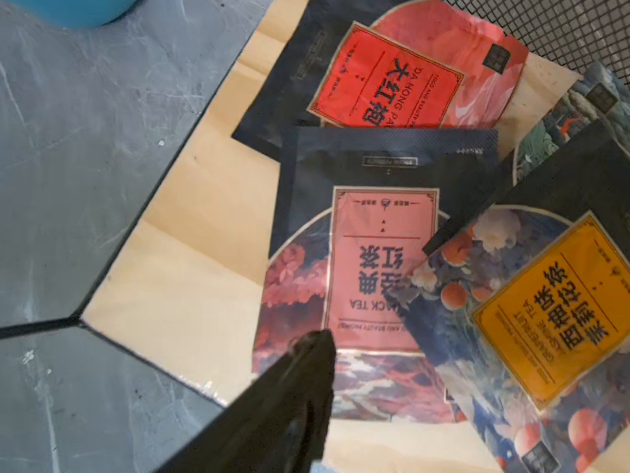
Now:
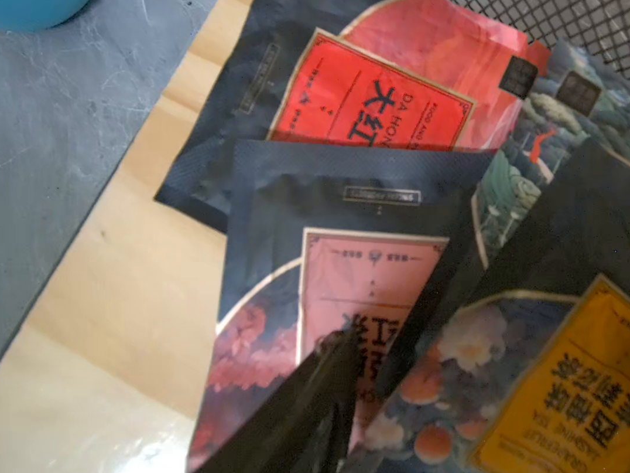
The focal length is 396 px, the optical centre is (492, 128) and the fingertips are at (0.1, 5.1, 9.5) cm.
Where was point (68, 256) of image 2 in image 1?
[168, 177]
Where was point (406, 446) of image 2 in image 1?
[436, 291]
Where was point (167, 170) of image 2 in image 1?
[241, 116]
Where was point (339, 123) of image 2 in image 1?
[368, 86]
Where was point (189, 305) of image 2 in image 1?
[259, 209]
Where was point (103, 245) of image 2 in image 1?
[196, 166]
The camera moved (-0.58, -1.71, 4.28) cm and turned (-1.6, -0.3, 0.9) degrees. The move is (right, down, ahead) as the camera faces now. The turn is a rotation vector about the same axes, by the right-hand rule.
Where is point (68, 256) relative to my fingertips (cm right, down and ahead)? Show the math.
In image 1: (168, 177)
Lens distortion: small
Without the rotation = (168, 177) rotated by (1.6, 0.3, -0.9) degrees = (173, 171)
Shift in x = 173 − 68 = 105 px
Pixels from centre = 173 − 492 = -319 px
Depth = (focal length × move right − pixels from centre × move ahead) ÷ shift = (396 × (-0.58) − (-319) × 4.28) ÷ 105 = (-229.68 − (-1365.32)) ÷ 105 = 1135.64 ÷ 105 = 10.8 cm
Right of the camera ≈ -11.7 cm
Down from the camera ≈ 3.3 cm
From the fingertips = (right, down, depth) − fingertips = (-11.7, 3.3, 10.8) − (0.1, 5.1, 9.5) = (-11.8, -1.8, 1.3) cm
Would closing now pinch that exact spot? no
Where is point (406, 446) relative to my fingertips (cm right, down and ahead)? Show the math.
In image 1: (436, 291)
Lens distortion: small
Without the rotation = (436, 291) rotated by (1.6, 0.3, -0.9) degrees = (441, 279)
Shift in y = 279 − 446 = -167 px
Pixels from centre = 279 − 128 = 151 px
Depth = (focal length × move down − pixels from centre × move ahead) ÷ shift = (396 × (-1.71) − 151 × 4.28) ÷ (-167) = (-677.16 − 646.28) ÷ (-167) = -1323.44 ÷ (-167) = 7.9 cm
Right of the camera ≈ -1.7 cm
Down from the camera ≈ 5.9 cm
From the fingertips = (right, down, depth) − fingertips = (-1.7, 5.9, 7.9) − (0.1, 5.1, 9.5) = (-1.8, 0.8, -1.6) cm
Would closing now pinch that exact spot? yes
